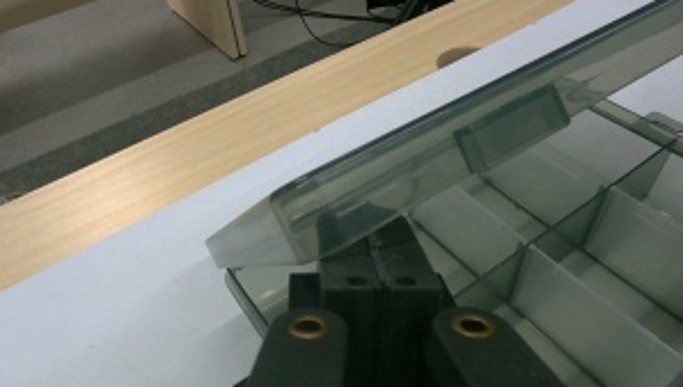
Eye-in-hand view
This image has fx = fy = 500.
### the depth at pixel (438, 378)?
Roughly 6.9 cm.

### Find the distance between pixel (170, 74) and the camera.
Roughly 171.0 cm.

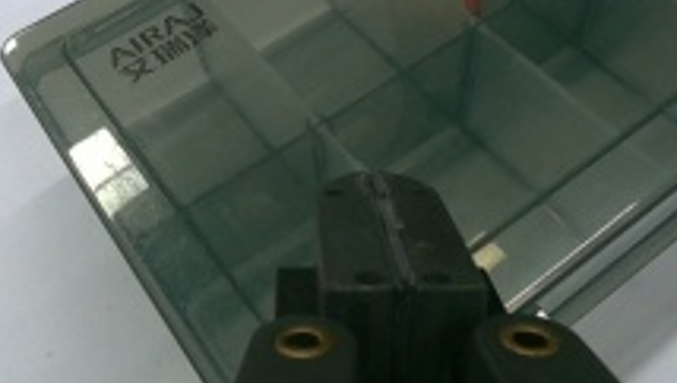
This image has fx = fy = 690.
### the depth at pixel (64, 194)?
Roughly 20.2 cm.

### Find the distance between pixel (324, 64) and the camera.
Roughly 21.7 cm.

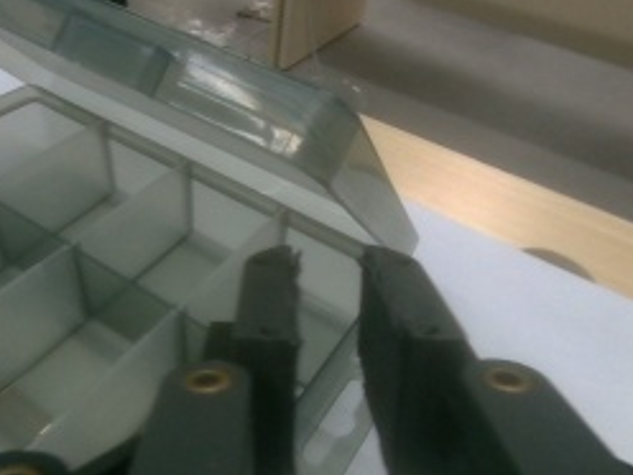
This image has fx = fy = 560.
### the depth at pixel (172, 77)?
Roughly 9.3 cm.

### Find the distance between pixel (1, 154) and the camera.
Roughly 24.7 cm.

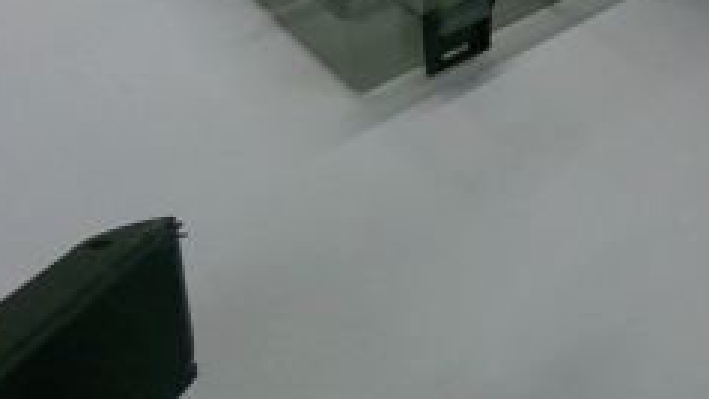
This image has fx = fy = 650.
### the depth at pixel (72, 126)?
Roughly 22.8 cm.

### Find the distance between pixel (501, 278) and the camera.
Roughly 17.6 cm.

